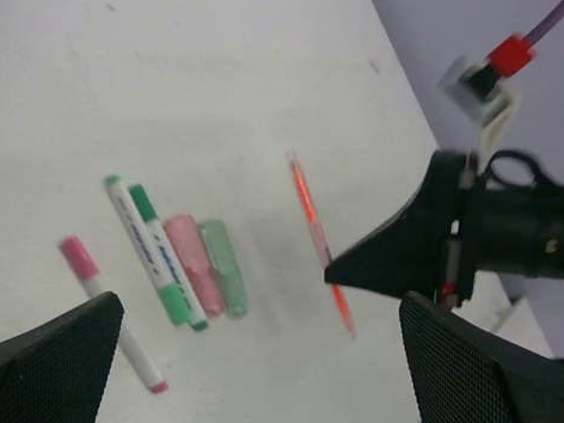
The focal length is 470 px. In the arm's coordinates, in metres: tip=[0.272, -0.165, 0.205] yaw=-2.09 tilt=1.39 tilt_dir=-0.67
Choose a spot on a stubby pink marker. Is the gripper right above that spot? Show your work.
Stubby pink marker: at (183, 234)
Going straight down, the gripper lands at: (53, 402)
Error right in the picture ≈ 0.067 m
Error up in the picture ≈ 0.135 m
Picture right, in the arm's axes = (cos(yaw), sin(yaw)) = (cos(-2.09), sin(-2.09)) = (-0.496, -0.868)
Picture up, in the arm's axes = (-sin(yaw), cos(yaw)) = (0.868, -0.496)
Move = error right × picture right + error up × picture up = 0.067 × (-0.496, -0.868) + 0.135 × (0.868, -0.496) = (0.084, -0.125) m
Target = tip + move = (0.272, -0.165) + (0.084, -0.125) = (0.356, -0.290) m
Length of the move = √(0.084² + (-0.125)²) = 0.151 m
Lined up (within 0.02 m)? 0.151 ≥ 0.02, so no
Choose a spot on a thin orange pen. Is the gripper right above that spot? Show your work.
Thin orange pen: at (316, 230)
Going straight down, the gripper lands at: (53, 402)
Error right in the picture ≈ 0.227 m
Error up in the picture ≈ 0.202 m
Picture right, in the arm's axes = (cos(yaw), sin(yaw)) = (cos(-2.09), sin(-2.09)) = (-0.496, -0.868)
Picture up, in the arm's axes = (-sin(yaw), cos(yaw)) = (0.868, -0.496)
Move = error right × picture right + error up × picture up = 0.227 × (-0.496, -0.868) + 0.202 × (0.868, -0.496) = (0.063, -0.297) m
Target = tip + move = (0.272, -0.165) + (0.063, -0.297) = (0.335, -0.462) m
Length of the move = √(0.063² + (-0.297)²) = 0.304 m
Lined up (within 0.02 m)? 0.304 ≥ 0.02, so no
